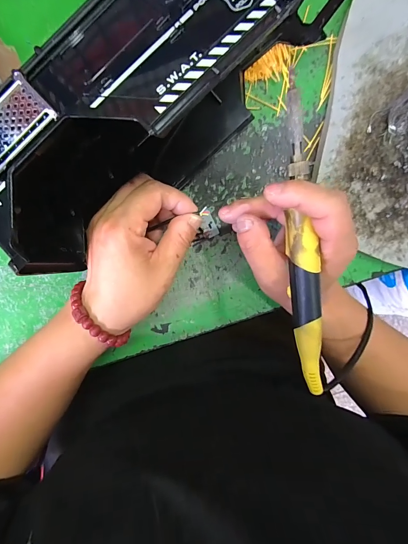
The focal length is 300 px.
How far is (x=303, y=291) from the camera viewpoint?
0.210m

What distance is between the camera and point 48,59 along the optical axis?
13.6 centimetres

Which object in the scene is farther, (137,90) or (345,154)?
(345,154)

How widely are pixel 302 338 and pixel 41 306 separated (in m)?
0.218

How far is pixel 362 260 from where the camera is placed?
0.317 m

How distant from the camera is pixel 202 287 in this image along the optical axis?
286 mm

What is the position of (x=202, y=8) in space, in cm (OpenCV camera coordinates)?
(-0.2, -12.9, 13.7)

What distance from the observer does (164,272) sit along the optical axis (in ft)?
0.679

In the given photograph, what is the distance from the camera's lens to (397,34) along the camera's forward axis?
27.1cm

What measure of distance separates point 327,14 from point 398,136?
12.2 centimetres

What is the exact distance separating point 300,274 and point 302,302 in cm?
2.0

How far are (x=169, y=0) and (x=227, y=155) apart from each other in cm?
14.0

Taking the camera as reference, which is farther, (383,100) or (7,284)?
(383,100)

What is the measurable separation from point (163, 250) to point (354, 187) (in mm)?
193

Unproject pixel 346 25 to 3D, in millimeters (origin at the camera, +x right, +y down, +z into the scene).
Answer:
(118, -214, 261)

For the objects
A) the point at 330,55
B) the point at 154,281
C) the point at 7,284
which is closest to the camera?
the point at 154,281

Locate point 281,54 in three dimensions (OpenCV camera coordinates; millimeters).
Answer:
(65, -193, 259)

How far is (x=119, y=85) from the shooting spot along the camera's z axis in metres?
0.136

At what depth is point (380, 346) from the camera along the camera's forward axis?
0.978ft

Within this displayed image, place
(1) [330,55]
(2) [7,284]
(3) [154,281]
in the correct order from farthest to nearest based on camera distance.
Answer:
(1) [330,55] > (2) [7,284] > (3) [154,281]

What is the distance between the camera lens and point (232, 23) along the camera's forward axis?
13.8 cm

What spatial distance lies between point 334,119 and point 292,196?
14.8 centimetres

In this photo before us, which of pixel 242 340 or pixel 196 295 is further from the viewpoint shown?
pixel 242 340
